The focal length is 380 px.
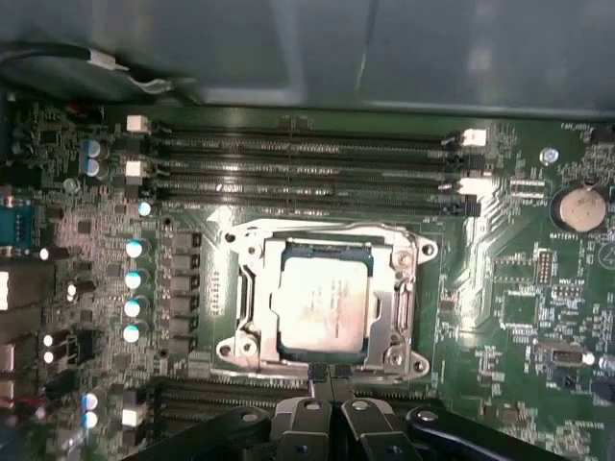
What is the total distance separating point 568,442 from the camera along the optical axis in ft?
0.59

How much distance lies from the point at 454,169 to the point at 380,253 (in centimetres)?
4.9

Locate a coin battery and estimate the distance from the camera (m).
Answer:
(580,206), 0.170 m

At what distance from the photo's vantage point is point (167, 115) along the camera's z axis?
185mm

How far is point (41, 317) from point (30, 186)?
0.07m

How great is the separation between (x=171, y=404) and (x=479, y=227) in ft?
0.57

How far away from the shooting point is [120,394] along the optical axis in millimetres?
194

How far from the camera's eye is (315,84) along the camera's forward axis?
154mm

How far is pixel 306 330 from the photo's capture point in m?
0.18

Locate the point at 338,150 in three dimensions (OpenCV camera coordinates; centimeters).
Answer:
(1.6, -4.0, 18.0)

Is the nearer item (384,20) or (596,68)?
(384,20)

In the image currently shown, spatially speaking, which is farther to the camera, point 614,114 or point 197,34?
point 614,114

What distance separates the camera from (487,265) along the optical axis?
179 mm

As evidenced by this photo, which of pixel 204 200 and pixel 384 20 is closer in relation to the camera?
pixel 384 20

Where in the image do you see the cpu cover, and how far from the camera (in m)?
[389, 261], 0.177 m

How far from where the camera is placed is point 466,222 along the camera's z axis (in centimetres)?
17.9

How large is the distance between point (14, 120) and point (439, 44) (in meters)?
0.20

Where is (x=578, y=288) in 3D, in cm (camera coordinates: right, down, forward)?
(12.9, 2.5, 17.8)

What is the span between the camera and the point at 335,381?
0.465 ft
